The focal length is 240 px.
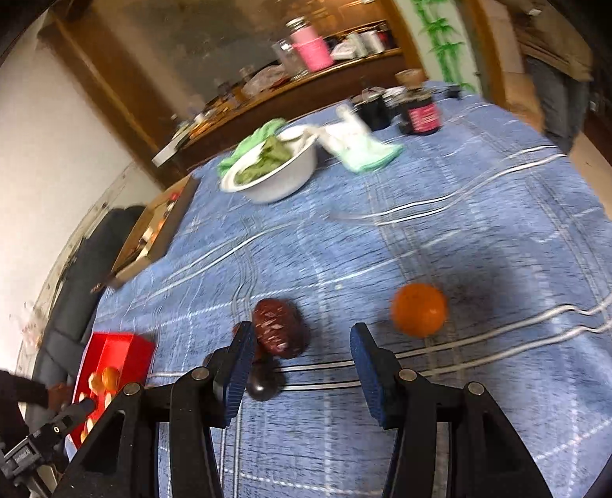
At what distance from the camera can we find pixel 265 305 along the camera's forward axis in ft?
0.574

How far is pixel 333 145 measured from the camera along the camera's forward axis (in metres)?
0.280

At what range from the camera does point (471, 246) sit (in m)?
0.127

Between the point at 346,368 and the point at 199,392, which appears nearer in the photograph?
the point at 199,392

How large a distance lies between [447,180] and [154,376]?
1.260 ft

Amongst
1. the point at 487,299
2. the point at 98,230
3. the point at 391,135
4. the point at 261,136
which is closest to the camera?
the point at 487,299

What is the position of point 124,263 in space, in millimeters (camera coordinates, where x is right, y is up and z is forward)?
(-402, -26, 423)

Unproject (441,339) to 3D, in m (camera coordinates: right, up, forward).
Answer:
(0.083, -0.054, 0.122)

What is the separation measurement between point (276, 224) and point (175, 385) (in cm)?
21.6

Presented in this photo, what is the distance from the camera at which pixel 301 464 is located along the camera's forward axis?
0.105 metres

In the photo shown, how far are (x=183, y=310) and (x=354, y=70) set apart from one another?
27.41 inches

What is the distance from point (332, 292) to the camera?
184 millimetres

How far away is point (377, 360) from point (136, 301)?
43.7cm

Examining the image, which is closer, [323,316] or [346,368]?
[346,368]

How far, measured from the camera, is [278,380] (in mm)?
154

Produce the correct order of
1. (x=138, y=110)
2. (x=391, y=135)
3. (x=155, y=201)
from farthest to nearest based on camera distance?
1. (x=138, y=110)
2. (x=155, y=201)
3. (x=391, y=135)

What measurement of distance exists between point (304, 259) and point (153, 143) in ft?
4.137

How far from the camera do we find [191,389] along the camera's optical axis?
63mm

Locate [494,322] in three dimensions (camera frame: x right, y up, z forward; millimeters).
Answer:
(113, -41, 106)

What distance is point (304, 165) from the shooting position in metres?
0.286

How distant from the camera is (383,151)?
0.263 m

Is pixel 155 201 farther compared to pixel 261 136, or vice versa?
pixel 155 201

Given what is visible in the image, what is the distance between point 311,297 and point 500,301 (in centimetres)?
14.1
